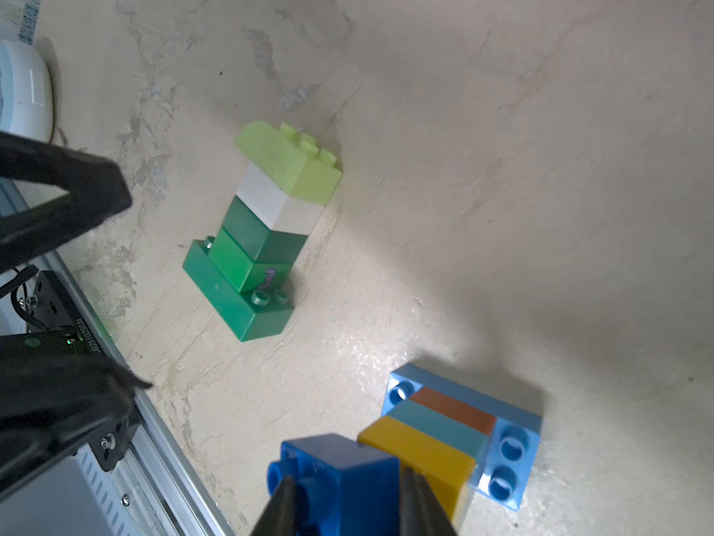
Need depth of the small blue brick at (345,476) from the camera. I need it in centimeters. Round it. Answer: Estimated at 8 cm.
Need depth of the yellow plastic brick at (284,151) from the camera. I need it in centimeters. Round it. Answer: Estimated at 17 cm.
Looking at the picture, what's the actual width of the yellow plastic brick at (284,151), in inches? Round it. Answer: Looks like 1 in.
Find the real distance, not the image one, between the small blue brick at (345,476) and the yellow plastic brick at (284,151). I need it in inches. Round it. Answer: About 6 in, straight-line.
